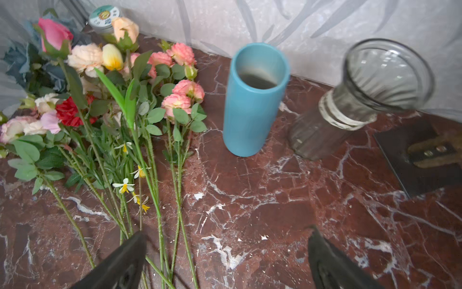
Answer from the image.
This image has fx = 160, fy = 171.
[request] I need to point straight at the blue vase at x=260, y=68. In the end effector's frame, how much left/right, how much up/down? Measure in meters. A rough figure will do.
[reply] right 0.05 meters / up 0.08 meters
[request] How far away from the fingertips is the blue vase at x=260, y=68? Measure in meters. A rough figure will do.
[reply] 0.21 meters
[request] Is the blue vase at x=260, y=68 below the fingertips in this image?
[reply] no
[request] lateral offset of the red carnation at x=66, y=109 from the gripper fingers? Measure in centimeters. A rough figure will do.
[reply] left 30 centimeters
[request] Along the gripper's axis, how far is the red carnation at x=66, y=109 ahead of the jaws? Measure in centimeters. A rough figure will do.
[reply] 23 centimeters
